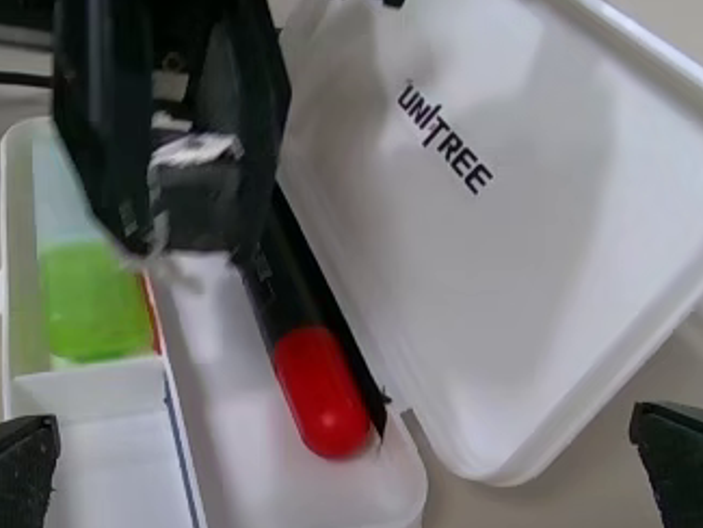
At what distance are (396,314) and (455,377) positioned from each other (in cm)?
3.1

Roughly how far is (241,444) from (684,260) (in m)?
0.111

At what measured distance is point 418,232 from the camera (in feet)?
0.753

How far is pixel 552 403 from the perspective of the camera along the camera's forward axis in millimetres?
173

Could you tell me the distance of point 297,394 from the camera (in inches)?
8.18

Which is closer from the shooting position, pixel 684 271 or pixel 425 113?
pixel 684 271

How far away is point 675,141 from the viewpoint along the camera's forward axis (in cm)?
17.0

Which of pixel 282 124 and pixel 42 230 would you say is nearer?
pixel 282 124

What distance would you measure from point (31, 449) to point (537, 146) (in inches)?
5.69

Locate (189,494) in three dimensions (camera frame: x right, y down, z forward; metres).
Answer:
(-0.037, 0.052, 0.188)

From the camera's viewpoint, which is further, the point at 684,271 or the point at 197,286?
the point at 197,286

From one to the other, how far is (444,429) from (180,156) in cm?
8.8

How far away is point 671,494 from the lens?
9.5 centimetres

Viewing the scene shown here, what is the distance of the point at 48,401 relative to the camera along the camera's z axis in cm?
20.3

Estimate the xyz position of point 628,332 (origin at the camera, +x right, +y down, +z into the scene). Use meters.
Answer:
(0.051, 0.013, 0.163)

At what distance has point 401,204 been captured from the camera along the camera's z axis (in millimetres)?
240

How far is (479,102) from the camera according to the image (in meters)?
0.226
